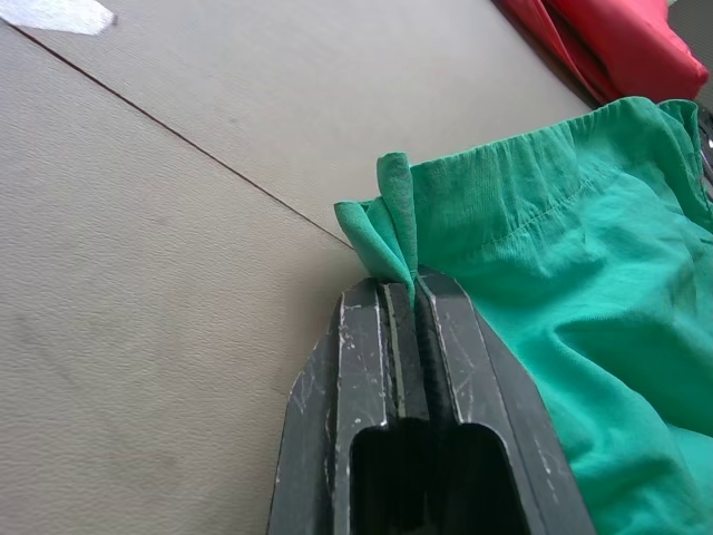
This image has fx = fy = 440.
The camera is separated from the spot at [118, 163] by 3.7 inches.
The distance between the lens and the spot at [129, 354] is 3.1 inches.
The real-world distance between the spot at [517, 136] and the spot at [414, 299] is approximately 3.1 inches.
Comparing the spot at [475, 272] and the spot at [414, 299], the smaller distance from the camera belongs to the spot at [414, 299].
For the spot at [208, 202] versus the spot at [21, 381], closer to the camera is the spot at [21, 381].
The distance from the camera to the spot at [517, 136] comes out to 5.1 inches.
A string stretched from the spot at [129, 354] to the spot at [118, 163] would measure 1.7 inches.
